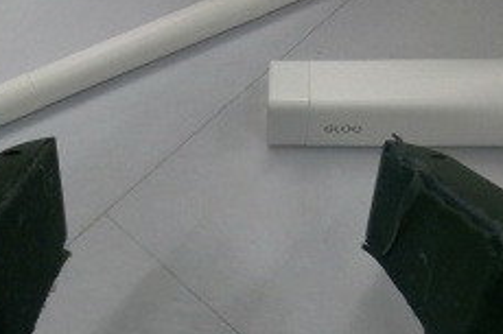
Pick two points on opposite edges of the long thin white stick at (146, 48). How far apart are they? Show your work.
Physical size ≈ 1.4 cm
Edge pixels: (137, 26), (152, 62)
Size in pixels = √((152 - 137)² + (62 - 26)²) = 39 px
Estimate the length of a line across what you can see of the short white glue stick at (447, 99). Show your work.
Physical size ≈ 2.4 cm
Edge pixels: (447, 60), (447, 145)
Size in pixels = 145 - 60 = 85 px
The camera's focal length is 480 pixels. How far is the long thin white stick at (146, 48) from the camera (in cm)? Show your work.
Distance from the camera = focal length × physical size / size in pixels = 480 × 1.4 / 39 = 17.2 cm
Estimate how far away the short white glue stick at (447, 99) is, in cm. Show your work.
Distance from the camera = focal length × physical size / size in pixels = 480 × 2.4 / 85 = 13.6 cm
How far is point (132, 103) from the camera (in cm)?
16.5
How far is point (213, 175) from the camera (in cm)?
14.7
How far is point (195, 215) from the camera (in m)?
0.14
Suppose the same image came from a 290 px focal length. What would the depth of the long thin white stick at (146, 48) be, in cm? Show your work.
Distance from the camera = focal length × physical size / size in pixels = 290 × 1.4 / 39 = 10.4 cm
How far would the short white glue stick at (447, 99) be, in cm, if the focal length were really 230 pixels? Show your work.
Distance from the camera = focal length × physical size / size in pixels = 230 × 2.4 / 85 = 6.5 cm
